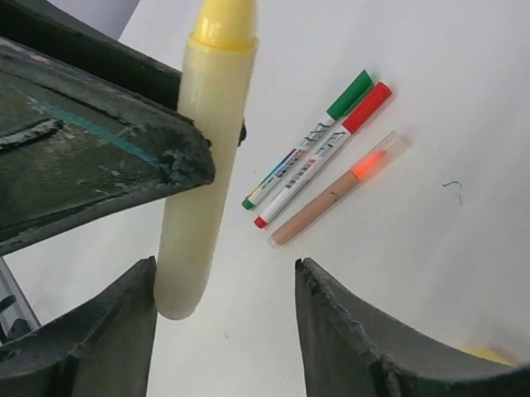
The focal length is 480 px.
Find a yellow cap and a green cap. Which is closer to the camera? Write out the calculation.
Yellow cap: at (224, 27), depth ≈ 9.4 cm
Green cap: at (353, 93), depth ≈ 35.3 cm
Comparison: 9.4 < 35.3
Closer: yellow cap
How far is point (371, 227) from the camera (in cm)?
31.0
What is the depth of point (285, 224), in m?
0.350
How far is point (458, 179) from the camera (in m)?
0.282
